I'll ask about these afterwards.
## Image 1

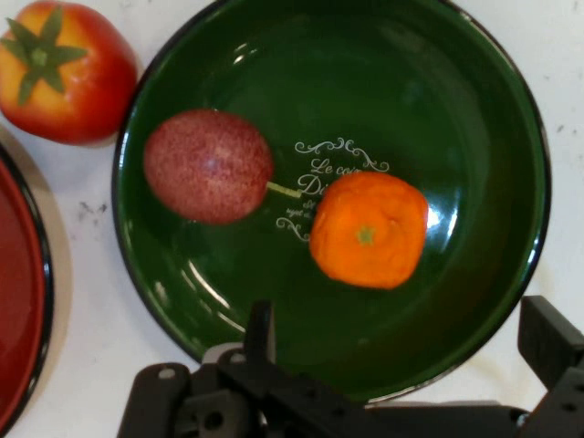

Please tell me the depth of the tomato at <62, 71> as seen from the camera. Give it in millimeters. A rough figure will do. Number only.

274

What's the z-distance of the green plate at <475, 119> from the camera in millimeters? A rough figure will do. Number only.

301

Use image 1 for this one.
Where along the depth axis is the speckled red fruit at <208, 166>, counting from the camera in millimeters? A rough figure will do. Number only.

267

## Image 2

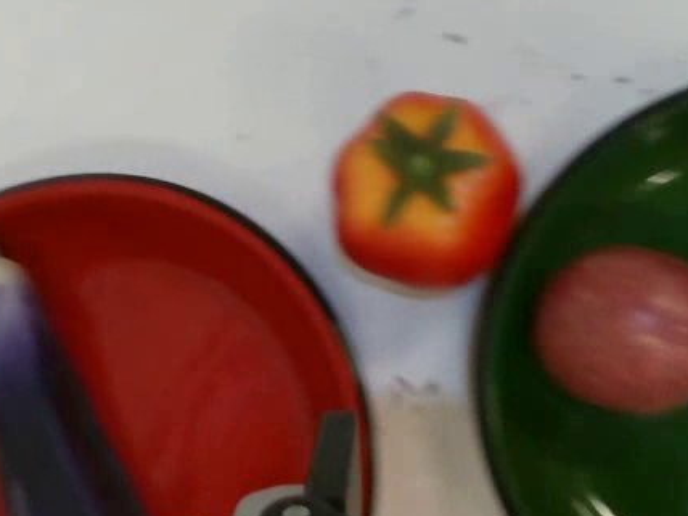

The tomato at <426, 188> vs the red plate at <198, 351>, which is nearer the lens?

tomato

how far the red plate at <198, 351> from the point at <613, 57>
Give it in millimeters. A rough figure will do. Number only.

212

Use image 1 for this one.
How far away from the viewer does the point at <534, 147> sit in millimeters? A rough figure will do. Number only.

280

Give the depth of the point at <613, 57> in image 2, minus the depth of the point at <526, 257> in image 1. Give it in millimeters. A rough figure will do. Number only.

120

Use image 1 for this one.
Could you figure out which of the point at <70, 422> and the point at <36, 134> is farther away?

point at <70, 422>

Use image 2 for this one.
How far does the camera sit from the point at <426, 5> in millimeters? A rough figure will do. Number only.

427

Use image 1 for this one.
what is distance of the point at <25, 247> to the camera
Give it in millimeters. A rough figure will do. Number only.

336

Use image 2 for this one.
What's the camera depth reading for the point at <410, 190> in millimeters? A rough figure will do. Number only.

345

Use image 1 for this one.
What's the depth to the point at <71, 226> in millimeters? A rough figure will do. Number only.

338

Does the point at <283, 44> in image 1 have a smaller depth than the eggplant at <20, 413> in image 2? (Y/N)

Y

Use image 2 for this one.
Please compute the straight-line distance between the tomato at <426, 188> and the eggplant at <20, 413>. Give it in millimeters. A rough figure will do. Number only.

180

